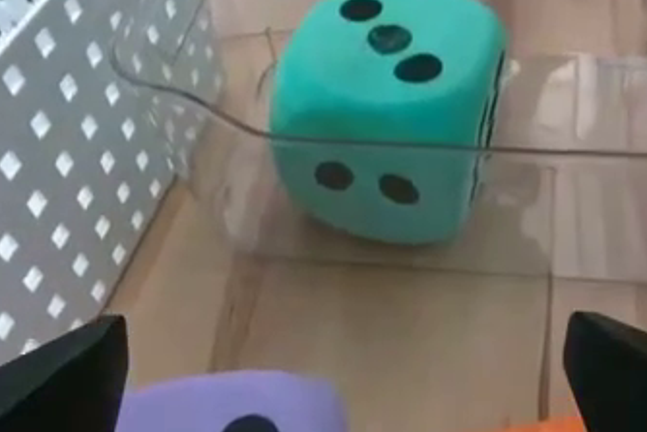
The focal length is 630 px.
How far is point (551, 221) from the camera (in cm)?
23.6
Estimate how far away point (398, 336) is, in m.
0.25
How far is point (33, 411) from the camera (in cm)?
7.5
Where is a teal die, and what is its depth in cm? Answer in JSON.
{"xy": [394, 51], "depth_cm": 23.7}
